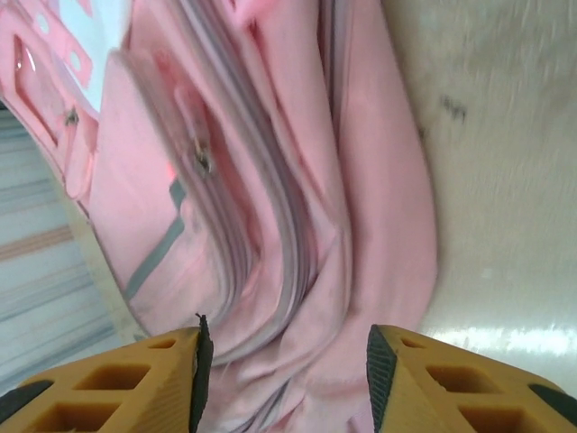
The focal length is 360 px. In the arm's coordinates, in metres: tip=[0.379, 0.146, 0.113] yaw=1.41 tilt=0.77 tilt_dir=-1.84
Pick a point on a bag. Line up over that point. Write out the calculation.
Bag: at (231, 140)
Going straight down, the gripper lands at: (435, 234)
Error right in the image: about -0.072 m
Error up in the image: about 0.039 m
Image right, in the arm's axes = (cos(yaw), sin(yaw)) = (cos(1.41), sin(1.41)) = (0.160, 0.987)
Image up, in the arm's axes = (-sin(yaw), cos(yaw)) = (-0.987, 0.160)
Move = error right * image right + error up * image up = -0.072 * (0.160, 0.987) + 0.039 * (-0.987, 0.160) = (-0.050, -0.065) m
Target = tip + move = (0.379, 0.146) + (-0.050, -0.065) = (0.329, 0.081) m
Distance to move = sqrt((-0.050)^2 + (-0.065)^2) = 0.082 m
Lined up to begin with (within 0.02 m)? 0.082 >= 0.02, so no
